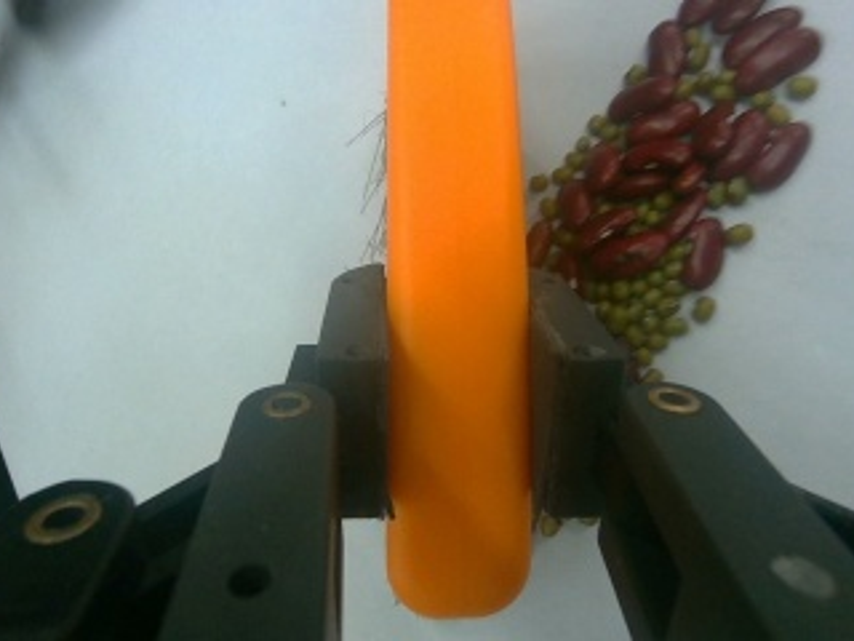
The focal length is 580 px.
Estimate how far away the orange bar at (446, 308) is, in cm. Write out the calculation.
True size: about 2.1 cm
Edges: (388, 308), (527, 308)
Size in pixels = 527 - 388 = 139 px
Distance from the camera = focal length * true size / size in pixels = 580 * 2.1 / 139 = 8.8 cm
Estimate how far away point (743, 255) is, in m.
0.12
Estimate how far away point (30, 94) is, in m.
0.29
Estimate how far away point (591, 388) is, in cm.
7.6
